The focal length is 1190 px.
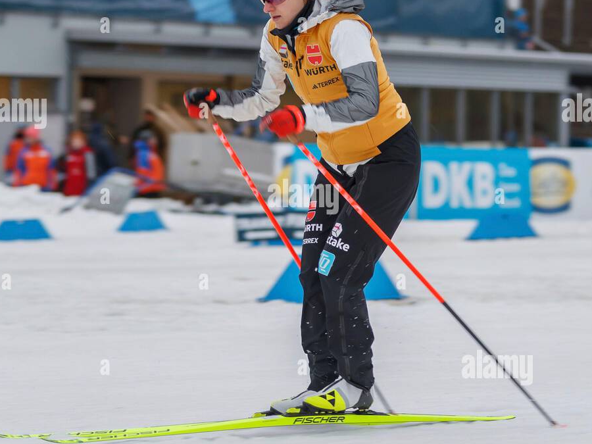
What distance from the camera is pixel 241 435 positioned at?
4.40 m

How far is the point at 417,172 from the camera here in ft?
15.2

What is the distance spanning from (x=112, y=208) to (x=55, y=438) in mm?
11992

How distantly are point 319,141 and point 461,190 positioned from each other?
1291cm

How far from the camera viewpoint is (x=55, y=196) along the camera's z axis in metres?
17.0

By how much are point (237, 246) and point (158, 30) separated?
408 inches

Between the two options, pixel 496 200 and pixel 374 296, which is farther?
pixel 496 200

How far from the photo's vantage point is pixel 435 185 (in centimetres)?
1733

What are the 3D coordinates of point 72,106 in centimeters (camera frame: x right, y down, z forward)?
(-423, -218, 2251)

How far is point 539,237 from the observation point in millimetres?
15301

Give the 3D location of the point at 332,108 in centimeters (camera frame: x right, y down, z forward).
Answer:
(13, -40, 422)

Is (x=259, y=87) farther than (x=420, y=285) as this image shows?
No

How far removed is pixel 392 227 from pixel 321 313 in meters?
0.43

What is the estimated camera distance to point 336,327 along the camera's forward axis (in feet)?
14.8

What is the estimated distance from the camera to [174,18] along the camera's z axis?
2299 centimetres

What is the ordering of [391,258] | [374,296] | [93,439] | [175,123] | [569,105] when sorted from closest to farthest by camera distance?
1. [93,439]
2. [374,296]
3. [391,258]
4. [175,123]
5. [569,105]

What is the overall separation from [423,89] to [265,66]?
2101 cm

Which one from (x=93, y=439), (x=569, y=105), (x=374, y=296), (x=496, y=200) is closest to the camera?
(x=93, y=439)

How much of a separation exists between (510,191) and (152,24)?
8534 mm

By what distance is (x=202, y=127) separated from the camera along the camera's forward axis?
21660 mm

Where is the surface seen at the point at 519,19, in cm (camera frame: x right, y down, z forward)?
(510, -462, 2712)

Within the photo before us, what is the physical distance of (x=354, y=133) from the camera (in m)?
4.52

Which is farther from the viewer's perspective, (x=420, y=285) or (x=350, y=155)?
(x=420, y=285)
